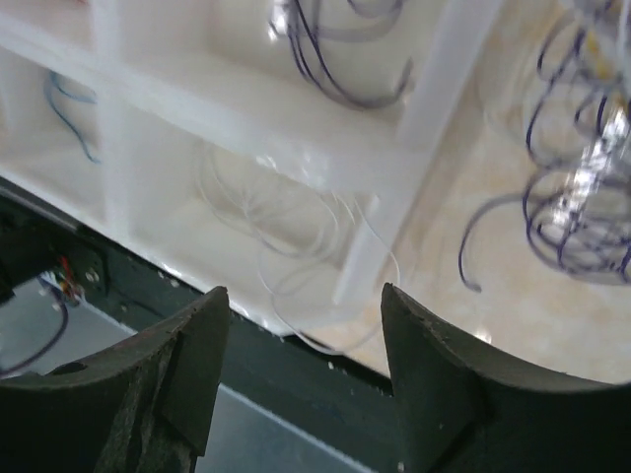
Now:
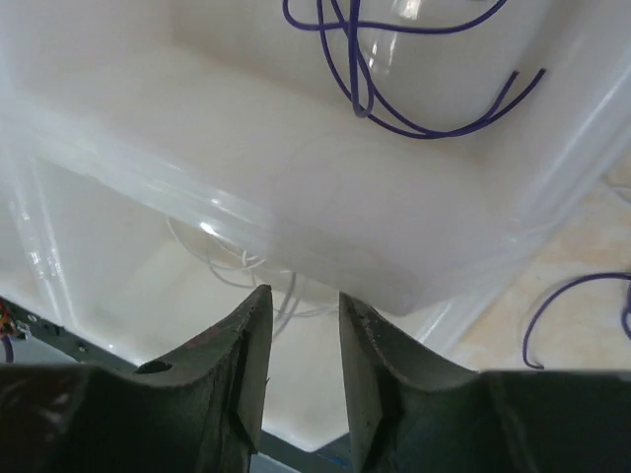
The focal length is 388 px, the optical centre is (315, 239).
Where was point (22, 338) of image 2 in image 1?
[76, 305]
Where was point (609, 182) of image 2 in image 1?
[494, 123]
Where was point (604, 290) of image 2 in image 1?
[508, 210]
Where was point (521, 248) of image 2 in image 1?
[419, 149]
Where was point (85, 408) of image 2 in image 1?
on the gripper
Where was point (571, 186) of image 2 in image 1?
[441, 103]
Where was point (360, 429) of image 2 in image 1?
on the gripper
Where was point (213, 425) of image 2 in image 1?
on the gripper
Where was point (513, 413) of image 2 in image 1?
on the gripper
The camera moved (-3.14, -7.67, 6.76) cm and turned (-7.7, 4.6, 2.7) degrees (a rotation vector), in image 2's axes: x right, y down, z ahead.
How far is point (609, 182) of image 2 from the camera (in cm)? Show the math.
Match in image 1: (494, 123)
Lens distortion: small
With the camera's turn undone = (494, 123) rotated by (7.7, -4.6, -2.7) degrees = (459, 61)
Parallax in x = 459 - 609 = -150 px
Pixels from centre = 459 - 315 = 144 px
Depth = (focal length × move right - pixels from centre × move ahead) / parallax = (388 × (-3.14) - 144 × 6.76) / (-150) = (-1218.32 - 973.44) / (-150) = -2191.76 / (-150) = 14.6 cm
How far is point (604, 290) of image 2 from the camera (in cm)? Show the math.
Match in image 1: (508, 210)
Lens distortion: small
With the camera's turn undone = (508, 210) rotated by (7.7, -4.6, -2.7) degrees = (471, 150)
Parallax in y = 150 - 290 = -140 px
Pixels from centre = 150 - 239 = -89 px
Depth = (focal length × move down - pixels from centre × move ahead) / parallax = (388 × (-7.67) - (-89) × 6.76) / (-140) = (-2975.96 - (-601.64)) / (-140) = -2374.32 / (-140) = 17.0 cm
